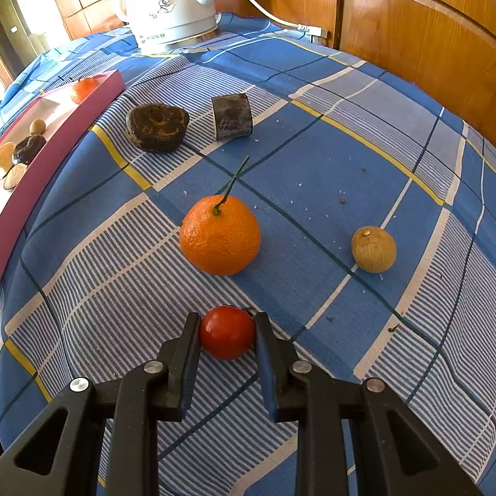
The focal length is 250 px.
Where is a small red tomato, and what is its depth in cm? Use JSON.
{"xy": [227, 337], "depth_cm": 10.5}
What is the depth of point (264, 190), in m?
0.16
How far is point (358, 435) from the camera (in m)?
0.06
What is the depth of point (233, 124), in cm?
15.9
